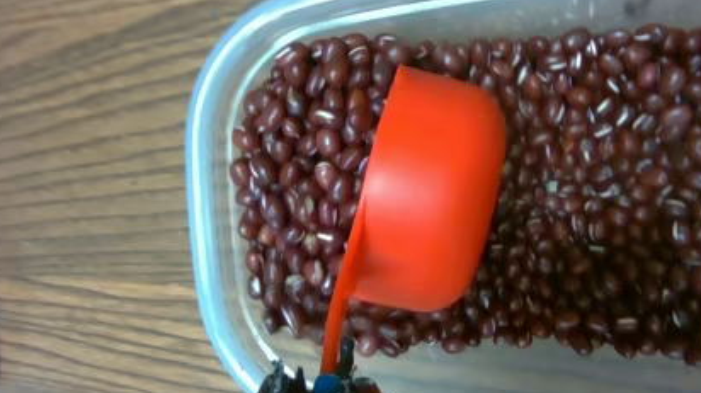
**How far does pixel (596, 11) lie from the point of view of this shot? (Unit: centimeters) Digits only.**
17.5

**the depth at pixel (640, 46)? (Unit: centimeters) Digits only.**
14.6

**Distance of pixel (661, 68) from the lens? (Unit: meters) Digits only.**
0.147

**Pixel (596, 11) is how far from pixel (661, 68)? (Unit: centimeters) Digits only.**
3.8

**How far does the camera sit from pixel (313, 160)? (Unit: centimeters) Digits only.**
14.8

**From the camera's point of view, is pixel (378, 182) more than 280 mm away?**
no

